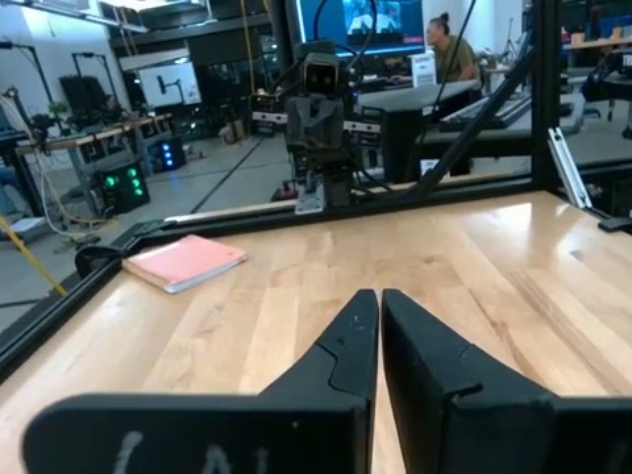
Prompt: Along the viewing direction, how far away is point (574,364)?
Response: 330 millimeters

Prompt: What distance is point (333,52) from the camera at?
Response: 613 millimeters

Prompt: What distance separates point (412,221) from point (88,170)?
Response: 4517 millimeters

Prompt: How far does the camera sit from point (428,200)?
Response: 750 millimeters

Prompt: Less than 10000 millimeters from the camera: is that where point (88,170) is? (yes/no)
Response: Yes

